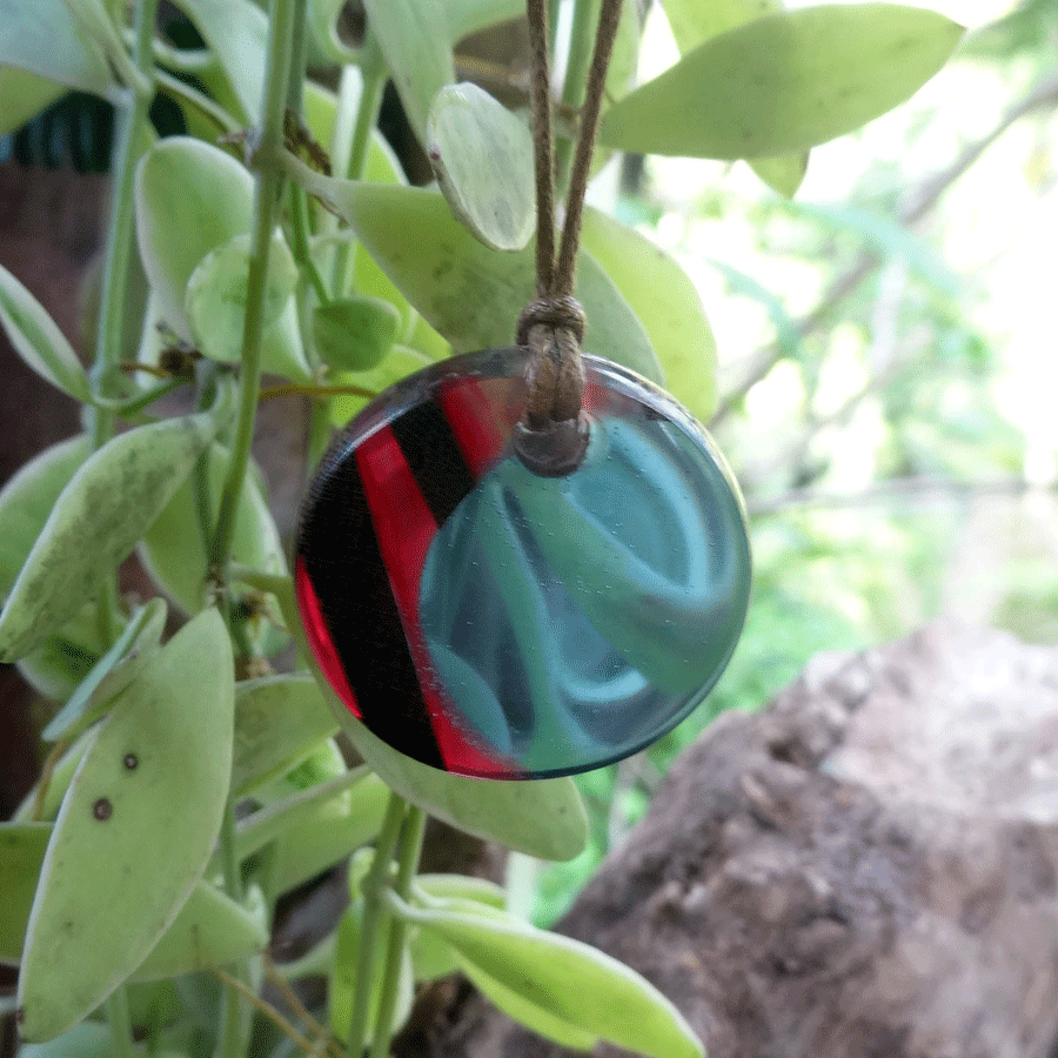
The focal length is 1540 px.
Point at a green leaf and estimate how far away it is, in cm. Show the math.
Position in the image: (132, 829)
Edge pixels: (37, 1040), (220, 621)
Apparent span = sqrt((220 - 37)^2 + (1040 - 621)^2) = 457 px
Actual span: about 4.2 cm
Distance = focal length * actual span / apparent span = 1540 * 4.2 / 457 = 14.2 cm
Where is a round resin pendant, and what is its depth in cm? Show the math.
Position in the image: (521, 570)
Edge pixels: (295, 560), (747, 584)
Apparent span = sqrt((747 - 295)^2 + (584 - 560)^2) = 453 px
Actual span: about 4.0 cm
Distance = focal length * actual span / apparent span = 1540 * 4.0 / 453 = 13.6 cm
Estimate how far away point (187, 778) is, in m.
0.14
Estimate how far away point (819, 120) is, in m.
0.15
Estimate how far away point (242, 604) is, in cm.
17.4
